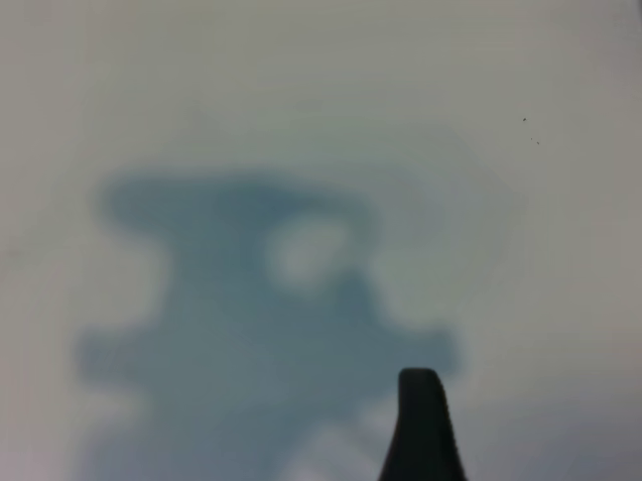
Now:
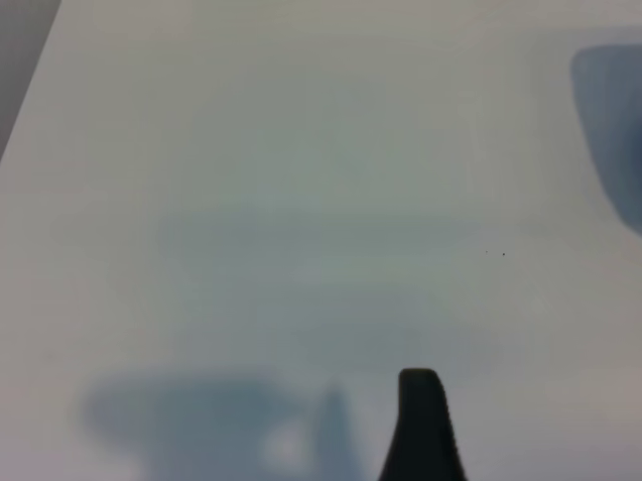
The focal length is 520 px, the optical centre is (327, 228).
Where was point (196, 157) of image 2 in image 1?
[158, 46]
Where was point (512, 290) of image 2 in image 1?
[541, 210]
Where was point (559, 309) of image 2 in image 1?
[594, 231]
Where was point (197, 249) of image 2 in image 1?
[170, 167]
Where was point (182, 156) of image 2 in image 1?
[142, 45]
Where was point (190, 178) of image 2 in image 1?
[155, 75]
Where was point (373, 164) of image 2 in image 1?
[379, 50]
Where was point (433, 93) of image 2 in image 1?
out of view
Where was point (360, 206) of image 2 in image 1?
[363, 107]
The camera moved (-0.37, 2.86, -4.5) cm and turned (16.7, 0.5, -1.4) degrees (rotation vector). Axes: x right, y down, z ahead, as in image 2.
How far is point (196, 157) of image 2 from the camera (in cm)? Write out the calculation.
Match in image 1: (158, 46)
Lens distortion: small
With the camera's turn undone = (158, 46) rotated by (-16.7, -0.5, 1.4) degrees = (165, 200)
Parallax in y = 200 - 157 = 43 px
Pixels from centre = 200 - 228 = -28 px
Depth = (focal length * move down - pixels from centre * move ahead) / parallax = (520 * 2.86 - (-28) * (-4.5)) / 43 = (1487.2 - 126) / 43 = 1361.2 / 43 = 31.7 cm
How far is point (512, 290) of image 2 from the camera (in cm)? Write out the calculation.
Match in image 1: (541, 210)
Lens distortion: small
With the camera's turn undone = (541, 210) rotated by (-16.7, -0.5, 1.4) degrees = (542, 370)
Parallax in y = 370 - 290 = 80 px
Pixels from centre = 370 - 228 = 142 px
Depth = (focal length * move down - pixels from centre * move ahead) / parallax = (520 * 2.86 - 142 * (-4.5)) / 80 = (1487.2 - (-639)) / 80 = 2126.2 / 80 = 26.6 cm
